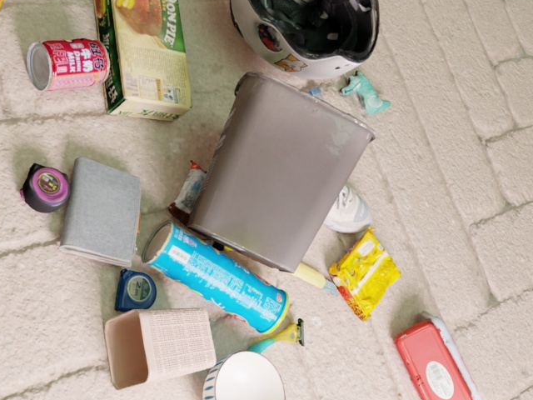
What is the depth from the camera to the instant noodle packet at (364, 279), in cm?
126.8
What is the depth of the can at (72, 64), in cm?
104.0
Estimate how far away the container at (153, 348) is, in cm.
97.7
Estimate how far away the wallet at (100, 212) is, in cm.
101.5
